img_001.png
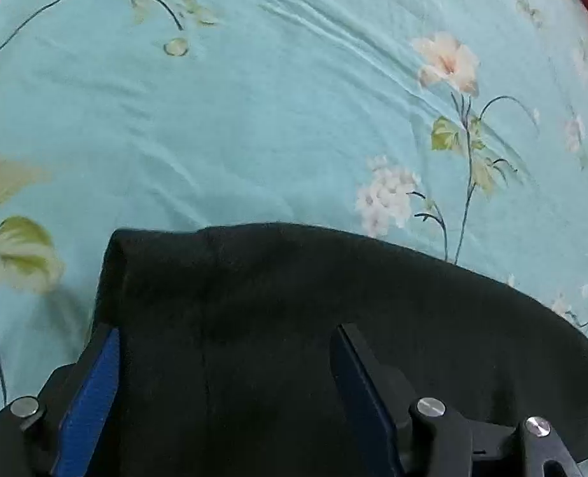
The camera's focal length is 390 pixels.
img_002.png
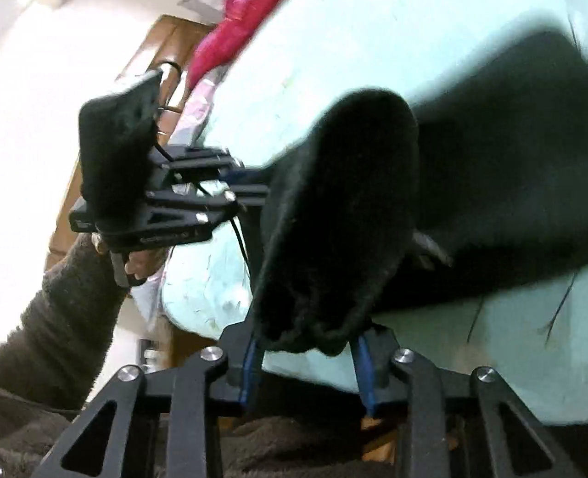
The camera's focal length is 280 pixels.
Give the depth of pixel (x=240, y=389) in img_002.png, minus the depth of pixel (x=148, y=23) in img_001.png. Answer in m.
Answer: -0.067 meters
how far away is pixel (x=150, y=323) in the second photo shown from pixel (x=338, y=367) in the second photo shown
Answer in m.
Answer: 1.122 meters
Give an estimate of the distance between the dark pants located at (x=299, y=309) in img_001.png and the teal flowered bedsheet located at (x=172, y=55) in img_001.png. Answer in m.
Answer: 0.114 meters
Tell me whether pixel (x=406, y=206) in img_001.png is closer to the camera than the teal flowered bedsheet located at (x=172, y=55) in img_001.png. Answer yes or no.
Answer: no
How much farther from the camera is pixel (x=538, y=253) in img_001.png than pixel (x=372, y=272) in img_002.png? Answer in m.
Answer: 0.180 meters
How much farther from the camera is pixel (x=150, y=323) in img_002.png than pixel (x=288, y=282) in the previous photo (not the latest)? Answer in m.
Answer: 0.929 meters
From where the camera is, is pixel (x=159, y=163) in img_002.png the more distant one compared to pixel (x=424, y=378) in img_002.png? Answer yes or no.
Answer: yes
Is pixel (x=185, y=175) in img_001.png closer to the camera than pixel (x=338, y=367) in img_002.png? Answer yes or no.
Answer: yes
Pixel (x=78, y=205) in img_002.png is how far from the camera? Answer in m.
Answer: 0.158 meters
